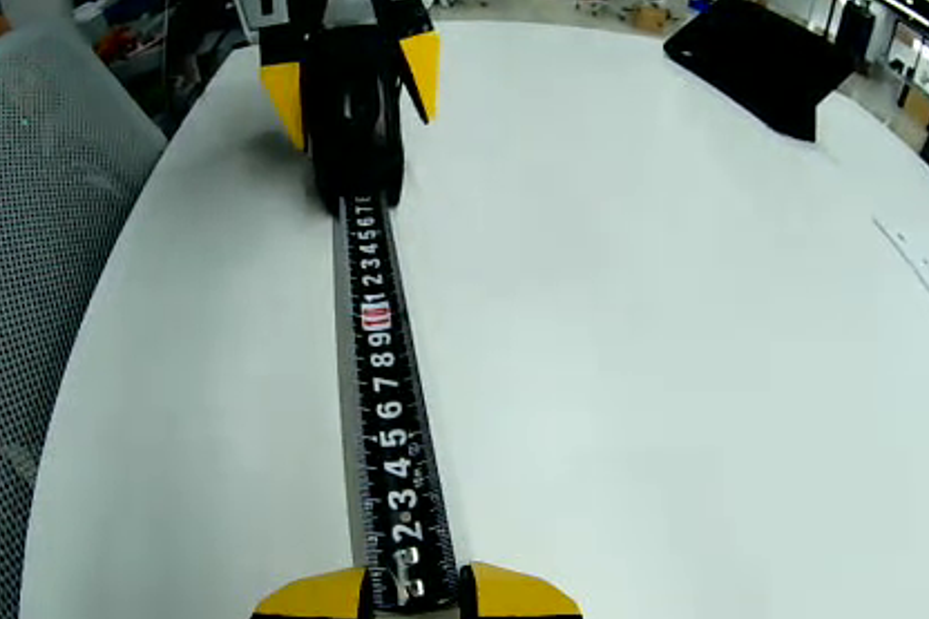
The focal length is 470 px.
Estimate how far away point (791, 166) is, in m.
0.298
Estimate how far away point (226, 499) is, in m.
0.141
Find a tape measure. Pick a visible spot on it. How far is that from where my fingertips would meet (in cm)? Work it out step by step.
Where the fingertips would meet: at (431, 549), depth ≈ 12.5 cm
Tape measure: at (409, 559), depth ≈ 11.9 cm
Forward = object depth - fingertip depth = 11.9 - 12.5 = -0.6 cm
Right of the fingertips ≈ -0.6 cm
Down from the fingertips ≈ 0.0 cm
Total distance = √(forward² + right² + down²) = √((-0.6)² + (-0.6)² + 0.0²) = 0.8 cm
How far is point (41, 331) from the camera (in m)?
0.200
